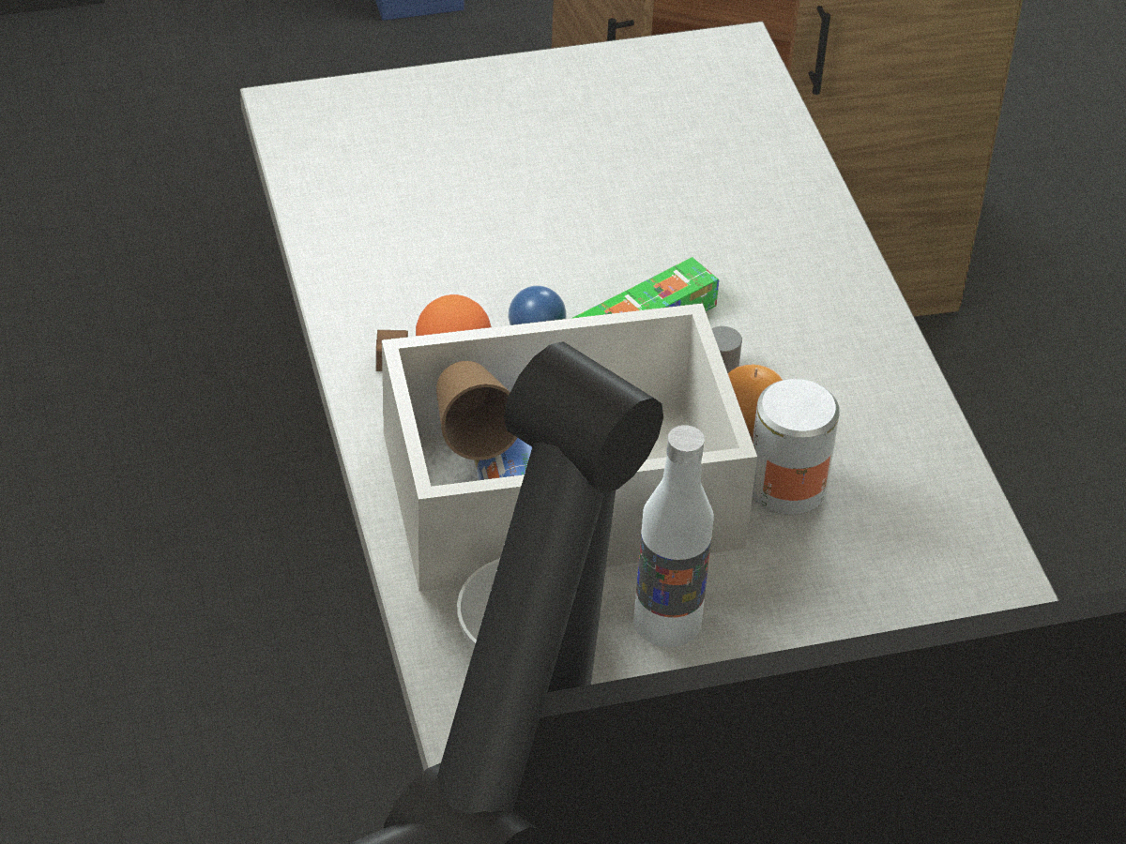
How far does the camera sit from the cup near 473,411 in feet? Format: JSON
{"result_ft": 7.9}

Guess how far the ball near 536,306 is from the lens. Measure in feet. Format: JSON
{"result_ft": 8.3}

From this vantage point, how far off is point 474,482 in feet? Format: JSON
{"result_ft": 7.4}

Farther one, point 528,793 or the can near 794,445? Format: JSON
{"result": "can near 794,445"}

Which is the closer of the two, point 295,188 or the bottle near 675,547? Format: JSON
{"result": "bottle near 675,547"}

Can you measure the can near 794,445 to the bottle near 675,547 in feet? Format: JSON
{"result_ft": 0.6}

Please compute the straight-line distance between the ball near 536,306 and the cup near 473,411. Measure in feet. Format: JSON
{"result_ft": 0.6}

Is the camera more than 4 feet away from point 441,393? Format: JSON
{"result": true}

